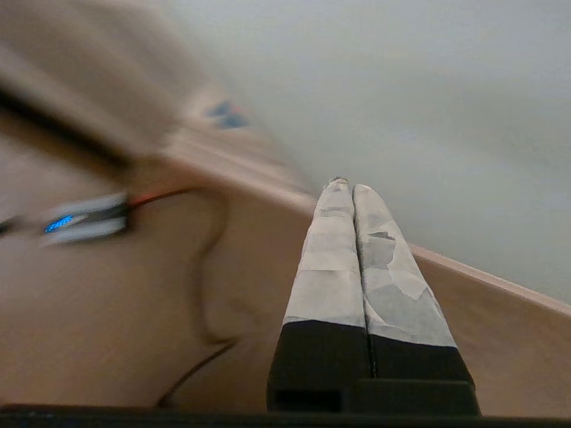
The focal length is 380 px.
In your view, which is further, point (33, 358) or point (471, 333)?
point (33, 358)

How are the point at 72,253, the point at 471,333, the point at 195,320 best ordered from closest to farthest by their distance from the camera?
the point at 471,333
the point at 195,320
the point at 72,253

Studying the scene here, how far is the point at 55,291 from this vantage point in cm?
108.4

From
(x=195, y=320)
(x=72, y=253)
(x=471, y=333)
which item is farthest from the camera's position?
(x=72, y=253)

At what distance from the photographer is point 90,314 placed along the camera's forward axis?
103.3cm

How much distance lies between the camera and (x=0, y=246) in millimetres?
1178

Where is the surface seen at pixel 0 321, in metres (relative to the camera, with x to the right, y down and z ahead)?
(-0.789, 0.300, 1.103)

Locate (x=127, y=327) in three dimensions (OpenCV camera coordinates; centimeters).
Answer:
(-39.9, 29.0, 99.2)

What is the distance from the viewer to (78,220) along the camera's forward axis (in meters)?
1.124

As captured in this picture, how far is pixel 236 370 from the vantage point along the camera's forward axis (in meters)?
0.898

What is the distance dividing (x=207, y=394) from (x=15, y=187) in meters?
0.888

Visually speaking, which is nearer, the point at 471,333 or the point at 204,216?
the point at 471,333

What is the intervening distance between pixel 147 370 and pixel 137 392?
0.053 metres

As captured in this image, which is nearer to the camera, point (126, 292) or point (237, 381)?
point (237, 381)

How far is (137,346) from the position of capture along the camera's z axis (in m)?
0.968

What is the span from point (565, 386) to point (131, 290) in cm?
102.7

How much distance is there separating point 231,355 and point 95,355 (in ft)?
1.184

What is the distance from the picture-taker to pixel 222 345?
0.921 meters

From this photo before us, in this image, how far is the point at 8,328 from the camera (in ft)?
3.573

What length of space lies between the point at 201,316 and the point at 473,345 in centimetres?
63.2

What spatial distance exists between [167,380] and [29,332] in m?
0.439

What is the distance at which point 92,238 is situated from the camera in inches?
43.76

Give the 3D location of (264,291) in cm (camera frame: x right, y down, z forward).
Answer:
(-4.9, 18.9, 93.1)
